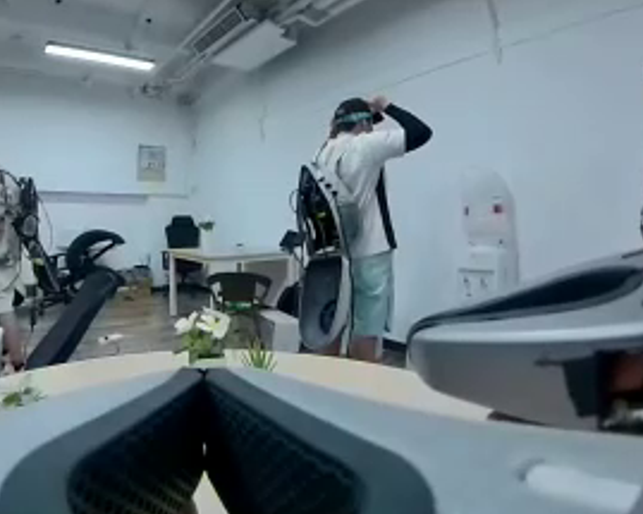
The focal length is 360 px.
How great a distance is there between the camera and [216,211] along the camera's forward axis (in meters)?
4.81

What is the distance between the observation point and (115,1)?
9.228 ft

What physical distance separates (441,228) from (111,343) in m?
2.77

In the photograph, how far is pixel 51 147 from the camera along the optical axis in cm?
369.2

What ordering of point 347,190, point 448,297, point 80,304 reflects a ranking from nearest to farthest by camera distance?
point 80,304 → point 347,190 → point 448,297

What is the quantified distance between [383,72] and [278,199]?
1.71m

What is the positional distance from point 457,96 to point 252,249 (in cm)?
238.3

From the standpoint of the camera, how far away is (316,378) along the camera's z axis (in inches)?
29.06

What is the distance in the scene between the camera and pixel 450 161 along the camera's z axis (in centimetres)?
266.6

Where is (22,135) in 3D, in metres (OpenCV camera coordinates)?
(-3.766, -1.494, 3.374)

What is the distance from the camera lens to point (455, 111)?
8.536 ft

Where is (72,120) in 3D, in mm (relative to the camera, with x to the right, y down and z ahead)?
(-3305, -1815, 3850)

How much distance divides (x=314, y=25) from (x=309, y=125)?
1.00 m

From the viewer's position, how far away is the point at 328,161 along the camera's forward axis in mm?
1860

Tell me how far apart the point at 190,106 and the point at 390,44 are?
3.66 m

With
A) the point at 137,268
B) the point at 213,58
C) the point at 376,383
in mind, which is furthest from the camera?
the point at 137,268

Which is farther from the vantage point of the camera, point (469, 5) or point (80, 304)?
point (469, 5)

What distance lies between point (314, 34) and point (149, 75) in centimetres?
253.1

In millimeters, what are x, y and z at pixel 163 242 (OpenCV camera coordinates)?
(-2384, -173, 5177)

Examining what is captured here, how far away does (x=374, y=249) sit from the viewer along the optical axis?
72.12 inches

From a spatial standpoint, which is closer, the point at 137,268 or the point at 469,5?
the point at 469,5

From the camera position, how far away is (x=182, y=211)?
5370mm

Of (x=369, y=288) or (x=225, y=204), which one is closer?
(x=369, y=288)
